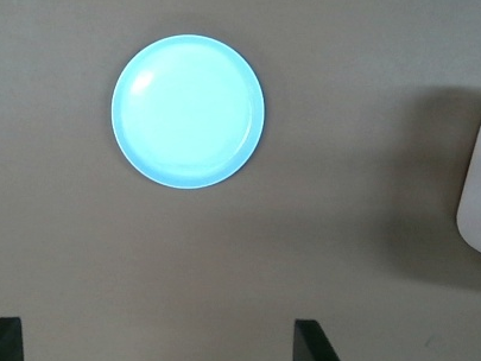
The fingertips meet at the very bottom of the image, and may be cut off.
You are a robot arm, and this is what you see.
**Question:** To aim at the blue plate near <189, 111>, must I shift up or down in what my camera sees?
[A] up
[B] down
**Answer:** [A] up

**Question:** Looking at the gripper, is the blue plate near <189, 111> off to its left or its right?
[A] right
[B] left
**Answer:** [A] right

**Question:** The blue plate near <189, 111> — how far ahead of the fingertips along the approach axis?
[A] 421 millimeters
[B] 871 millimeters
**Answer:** [A] 421 millimeters

